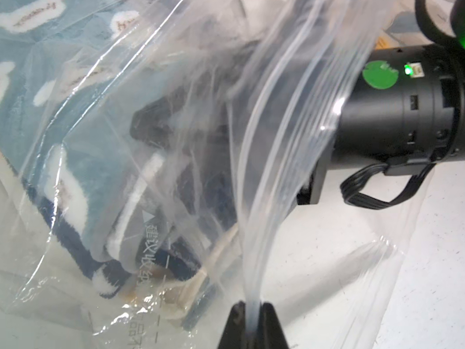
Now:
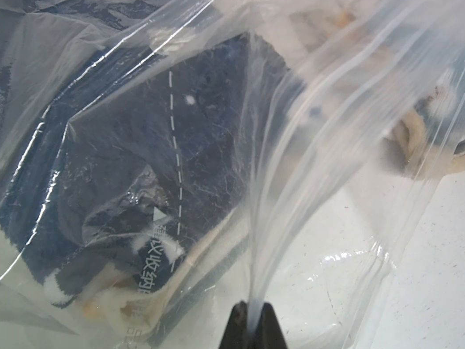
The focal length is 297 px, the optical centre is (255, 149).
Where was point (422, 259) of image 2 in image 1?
[426, 248]
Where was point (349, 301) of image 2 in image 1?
[359, 287]
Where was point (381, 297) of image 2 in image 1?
[389, 283]
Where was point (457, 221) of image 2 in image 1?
[458, 211]
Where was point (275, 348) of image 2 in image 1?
on the gripper
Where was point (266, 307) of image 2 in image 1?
on the gripper
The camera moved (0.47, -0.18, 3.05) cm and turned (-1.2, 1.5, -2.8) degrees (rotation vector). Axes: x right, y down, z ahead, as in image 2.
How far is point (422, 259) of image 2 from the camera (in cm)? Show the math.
Same point in image 1: (426, 248)
Lens distortion: small, but non-square pixels can throw off triangulation
Depth by eye ≈ 29.9 cm
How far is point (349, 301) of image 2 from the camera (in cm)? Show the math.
Same point in image 1: (359, 287)
Lens distortion: small, but non-square pixels can throw off triangulation
Depth by eye ≈ 27.0 cm
